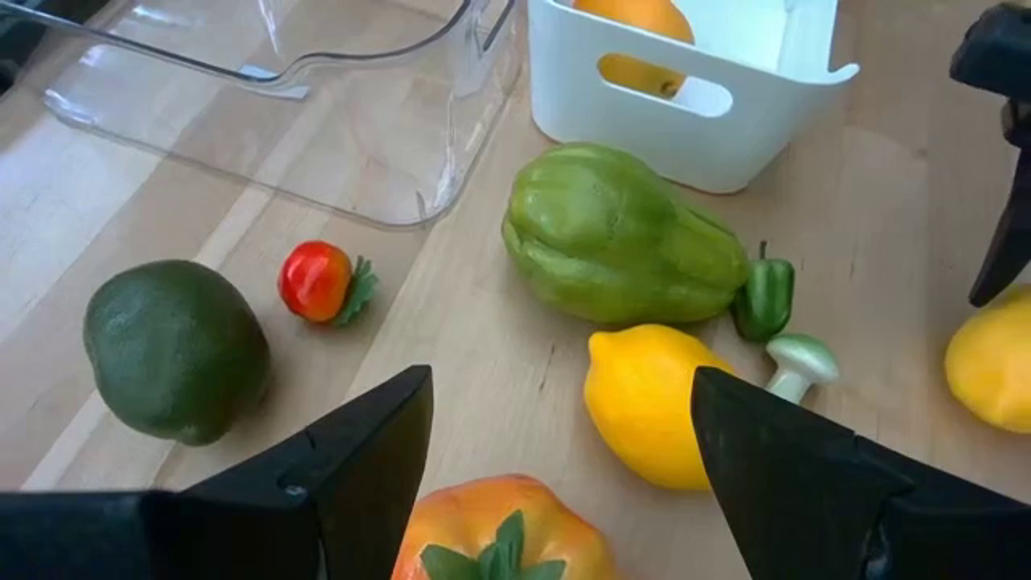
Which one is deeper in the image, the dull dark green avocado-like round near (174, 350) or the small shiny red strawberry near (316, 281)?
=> the small shiny red strawberry
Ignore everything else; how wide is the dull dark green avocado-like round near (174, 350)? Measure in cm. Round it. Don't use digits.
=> seven centimetres
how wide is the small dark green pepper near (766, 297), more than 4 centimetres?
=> no
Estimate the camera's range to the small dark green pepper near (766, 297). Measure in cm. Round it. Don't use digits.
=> twenty-two centimetres
